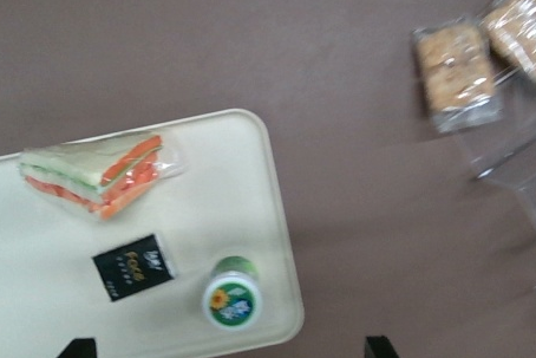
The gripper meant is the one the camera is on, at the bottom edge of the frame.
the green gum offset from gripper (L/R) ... left by 2.1 centimeters
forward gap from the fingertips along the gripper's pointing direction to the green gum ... 26.3 centimeters
